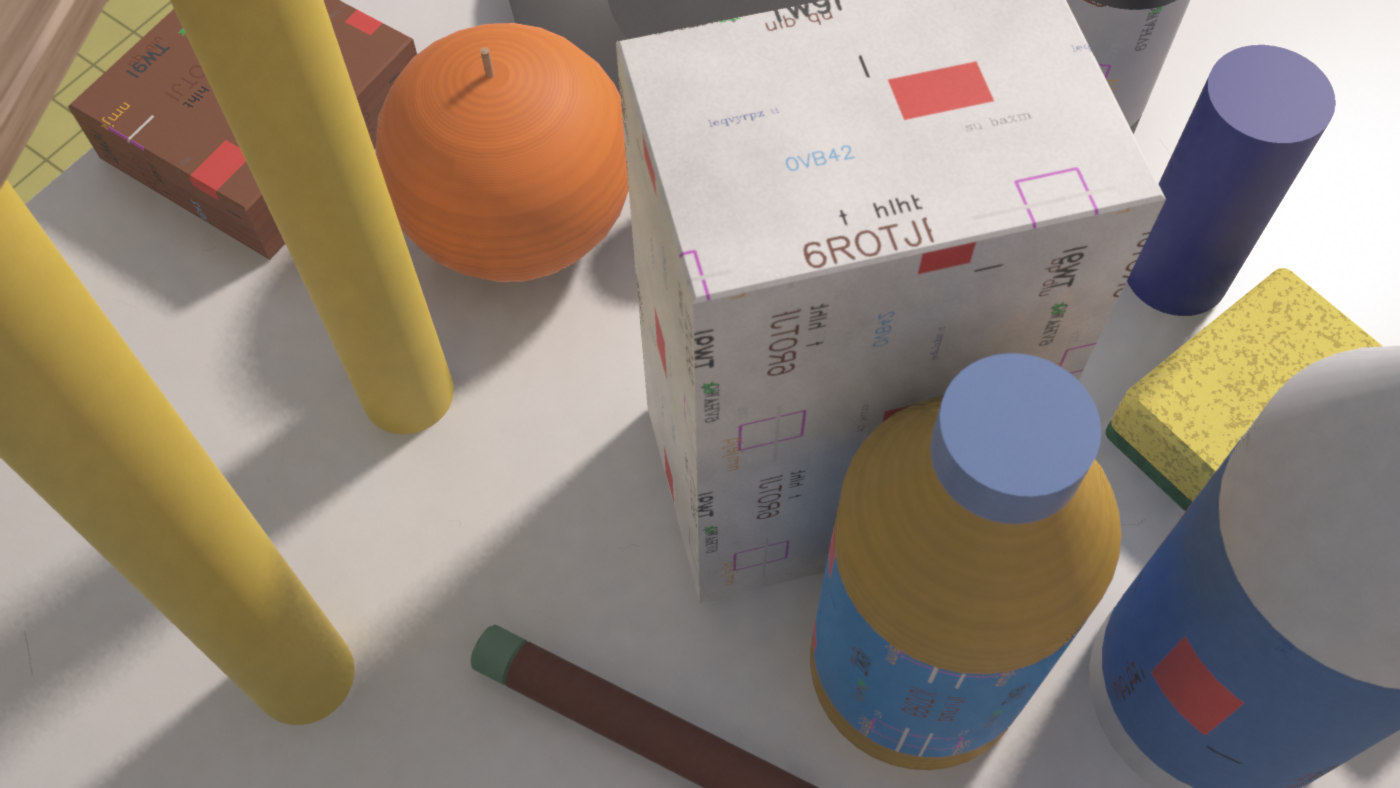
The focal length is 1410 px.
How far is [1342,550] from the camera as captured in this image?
0.845 feet

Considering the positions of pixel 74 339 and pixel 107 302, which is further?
pixel 107 302

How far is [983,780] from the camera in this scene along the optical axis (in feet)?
1.246

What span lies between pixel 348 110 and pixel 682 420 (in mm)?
103

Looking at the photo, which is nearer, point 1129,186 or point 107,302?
point 1129,186

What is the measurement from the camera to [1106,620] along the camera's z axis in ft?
1.283

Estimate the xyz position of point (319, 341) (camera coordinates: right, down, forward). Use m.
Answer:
(-0.120, -0.017, 0.445)

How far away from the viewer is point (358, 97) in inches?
17.98

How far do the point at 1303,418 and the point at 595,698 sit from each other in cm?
19.5

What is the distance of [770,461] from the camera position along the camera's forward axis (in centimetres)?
32.9

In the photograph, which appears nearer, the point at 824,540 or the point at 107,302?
the point at 824,540

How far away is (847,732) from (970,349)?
0.127 m

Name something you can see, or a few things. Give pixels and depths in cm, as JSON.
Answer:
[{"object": "cylinder", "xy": [1230, 174], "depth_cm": 38.5}]

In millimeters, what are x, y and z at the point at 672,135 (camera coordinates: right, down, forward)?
(-5, -51, 276)

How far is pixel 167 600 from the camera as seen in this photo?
29.9cm

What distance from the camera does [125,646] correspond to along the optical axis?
39.9cm

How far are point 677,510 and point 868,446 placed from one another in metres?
0.110

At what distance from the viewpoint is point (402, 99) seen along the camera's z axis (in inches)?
16.07
